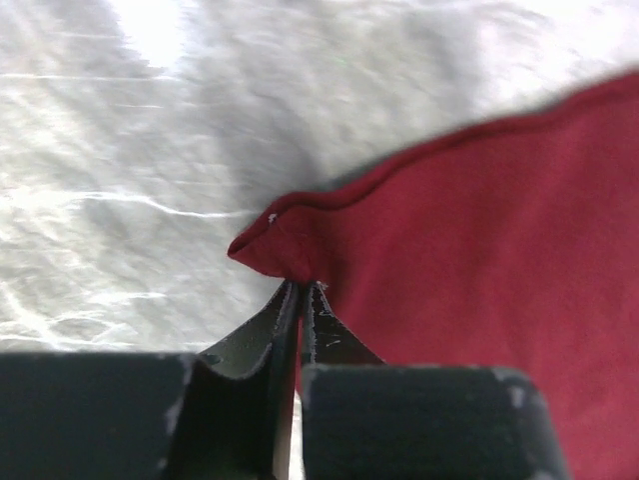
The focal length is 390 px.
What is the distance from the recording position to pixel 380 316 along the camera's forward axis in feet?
0.569

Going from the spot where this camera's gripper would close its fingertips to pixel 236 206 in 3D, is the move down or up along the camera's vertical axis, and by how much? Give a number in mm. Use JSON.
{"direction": "up", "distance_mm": 30}

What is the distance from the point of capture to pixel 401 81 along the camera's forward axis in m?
0.119

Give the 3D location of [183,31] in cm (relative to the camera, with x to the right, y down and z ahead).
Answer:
(-3.6, -5.7, 10.4)

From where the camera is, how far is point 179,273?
14.9 centimetres

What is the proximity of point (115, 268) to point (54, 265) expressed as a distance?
2.1cm

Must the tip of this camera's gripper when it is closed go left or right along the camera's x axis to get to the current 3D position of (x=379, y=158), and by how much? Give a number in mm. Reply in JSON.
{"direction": "right", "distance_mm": 27}

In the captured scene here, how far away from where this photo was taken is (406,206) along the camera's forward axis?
143 millimetres

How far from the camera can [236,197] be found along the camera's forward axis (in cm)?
13.4

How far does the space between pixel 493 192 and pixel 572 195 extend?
0.119 feet

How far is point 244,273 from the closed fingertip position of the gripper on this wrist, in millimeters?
24

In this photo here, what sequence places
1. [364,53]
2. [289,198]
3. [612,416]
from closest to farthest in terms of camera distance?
[364,53] → [289,198] → [612,416]

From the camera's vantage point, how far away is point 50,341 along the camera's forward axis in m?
0.161

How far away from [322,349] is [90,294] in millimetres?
112

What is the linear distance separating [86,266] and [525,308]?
19.0 centimetres

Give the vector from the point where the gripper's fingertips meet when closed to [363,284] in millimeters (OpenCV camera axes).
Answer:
(25, 0, 12)

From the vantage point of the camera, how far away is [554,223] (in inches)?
6.26

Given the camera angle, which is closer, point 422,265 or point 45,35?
point 45,35

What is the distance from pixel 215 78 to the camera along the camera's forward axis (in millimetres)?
112

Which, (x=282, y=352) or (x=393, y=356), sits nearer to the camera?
(x=282, y=352)

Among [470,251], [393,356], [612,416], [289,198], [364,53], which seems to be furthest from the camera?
[612,416]

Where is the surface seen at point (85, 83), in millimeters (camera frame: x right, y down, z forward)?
(-65, -44, 108)

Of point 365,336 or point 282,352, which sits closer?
point 282,352

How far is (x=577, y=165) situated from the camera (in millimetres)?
143

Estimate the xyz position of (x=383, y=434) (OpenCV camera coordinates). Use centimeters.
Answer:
(0.5, 1.5, 3.0)

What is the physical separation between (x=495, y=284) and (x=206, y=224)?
0.410ft

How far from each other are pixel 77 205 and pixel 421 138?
11.7 cm
